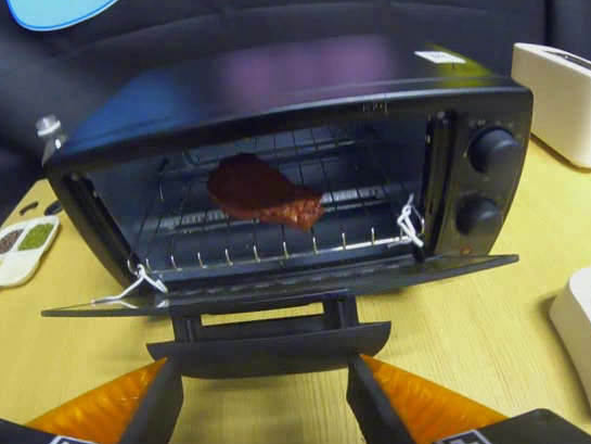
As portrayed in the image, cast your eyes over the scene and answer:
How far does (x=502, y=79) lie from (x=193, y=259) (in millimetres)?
309

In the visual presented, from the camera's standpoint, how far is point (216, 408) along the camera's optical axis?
0.224 metres

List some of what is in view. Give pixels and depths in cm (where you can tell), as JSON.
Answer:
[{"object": "white plastic toaster", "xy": [575, 104]}, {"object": "pale wooden round table", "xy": [511, 337], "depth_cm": 24.0}, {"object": "long black door handle", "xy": [268, 351]}, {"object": "black metal toaster oven", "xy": [306, 176]}, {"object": "wire rack", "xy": [261, 241]}]

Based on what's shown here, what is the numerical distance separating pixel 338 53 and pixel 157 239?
0.250m

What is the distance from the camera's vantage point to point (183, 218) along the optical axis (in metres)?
0.346

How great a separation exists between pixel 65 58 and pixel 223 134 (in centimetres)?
60.7

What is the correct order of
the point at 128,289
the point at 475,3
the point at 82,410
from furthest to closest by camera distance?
the point at 475,3, the point at 128,289, the point at 82,410

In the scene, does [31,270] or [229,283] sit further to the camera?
[31,270]

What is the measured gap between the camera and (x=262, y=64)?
0.264 metres

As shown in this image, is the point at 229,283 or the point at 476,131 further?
the point at 229,283

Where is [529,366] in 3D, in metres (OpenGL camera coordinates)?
(0.190, -0.129, -0.213)

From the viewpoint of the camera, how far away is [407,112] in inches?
7.19

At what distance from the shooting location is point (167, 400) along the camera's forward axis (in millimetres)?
115

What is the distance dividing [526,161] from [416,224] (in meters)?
0.313

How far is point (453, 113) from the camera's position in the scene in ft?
0.623

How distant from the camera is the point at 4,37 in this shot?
42.9 centimetres

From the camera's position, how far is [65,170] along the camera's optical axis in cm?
18.9

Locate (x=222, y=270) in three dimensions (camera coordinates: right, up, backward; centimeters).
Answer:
(-6.2, -4.8, -29.9)
